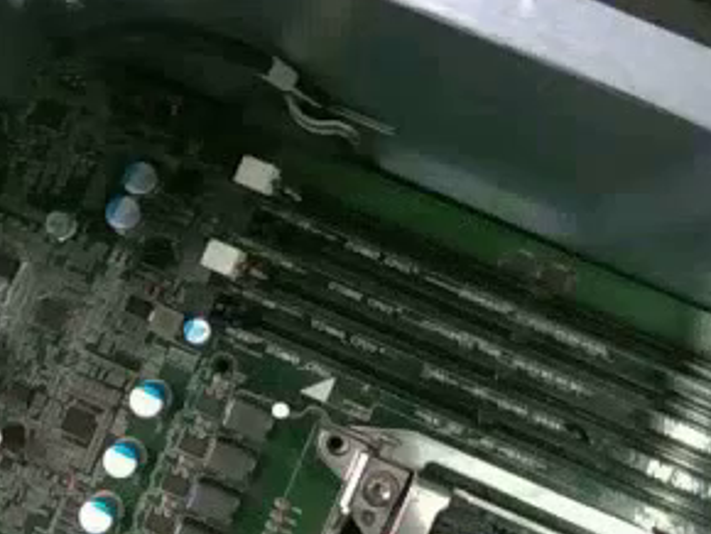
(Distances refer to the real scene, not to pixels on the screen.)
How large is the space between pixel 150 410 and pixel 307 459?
3.9cm

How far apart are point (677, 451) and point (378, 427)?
0.07 metres

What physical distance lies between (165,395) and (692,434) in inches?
4.90

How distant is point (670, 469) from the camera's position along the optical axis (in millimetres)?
233

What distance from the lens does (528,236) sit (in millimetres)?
228

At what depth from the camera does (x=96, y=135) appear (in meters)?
0.23

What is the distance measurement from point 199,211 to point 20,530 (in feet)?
0.28

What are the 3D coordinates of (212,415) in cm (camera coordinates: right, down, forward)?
(-3.4, 3.5, 23.0)

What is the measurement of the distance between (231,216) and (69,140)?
0.143ft

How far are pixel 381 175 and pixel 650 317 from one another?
0.235 feet

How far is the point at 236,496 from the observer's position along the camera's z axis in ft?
0.75

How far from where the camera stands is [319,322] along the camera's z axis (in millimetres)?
231

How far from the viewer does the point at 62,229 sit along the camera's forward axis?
9.05 inches

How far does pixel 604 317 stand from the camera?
233 millimetres

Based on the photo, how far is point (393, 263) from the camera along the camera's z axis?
0.761 feet

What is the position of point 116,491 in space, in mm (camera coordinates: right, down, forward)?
(-57, 53, 229)

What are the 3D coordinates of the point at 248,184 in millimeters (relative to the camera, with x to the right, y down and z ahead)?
(-25, -19, 228)

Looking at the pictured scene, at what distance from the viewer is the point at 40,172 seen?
0.23 m
